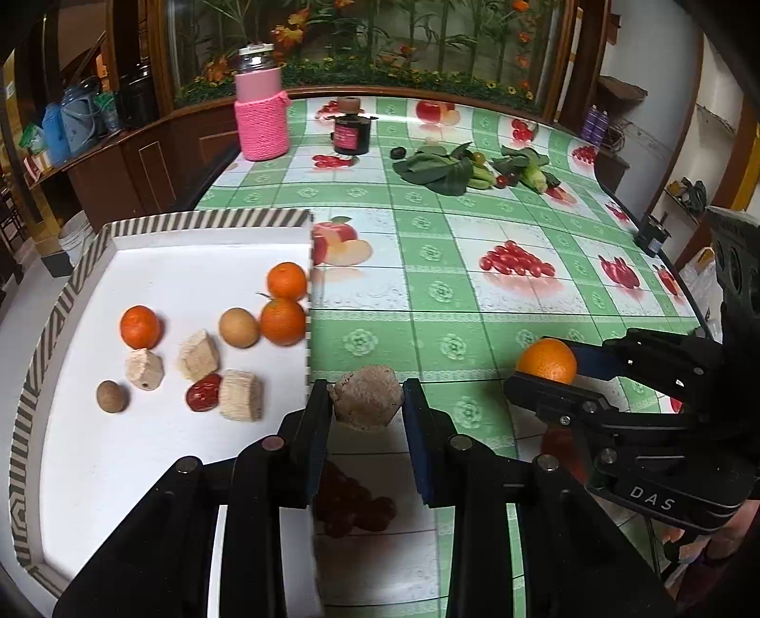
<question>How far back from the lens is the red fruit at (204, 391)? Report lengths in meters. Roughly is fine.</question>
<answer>Approximately 0.15m</answer>
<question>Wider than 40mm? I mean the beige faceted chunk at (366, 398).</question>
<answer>No</answer>
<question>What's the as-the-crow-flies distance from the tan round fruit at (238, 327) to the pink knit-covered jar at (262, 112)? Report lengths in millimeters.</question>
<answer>Approximately 331mm</answer>
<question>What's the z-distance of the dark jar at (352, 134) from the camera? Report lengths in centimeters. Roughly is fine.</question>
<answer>Approximately 37cm</answer>
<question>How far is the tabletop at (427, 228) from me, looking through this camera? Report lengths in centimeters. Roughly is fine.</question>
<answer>Approximately 29cm</answer>
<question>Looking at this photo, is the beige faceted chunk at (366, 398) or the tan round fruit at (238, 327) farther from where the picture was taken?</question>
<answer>The tan round fruit</answer>
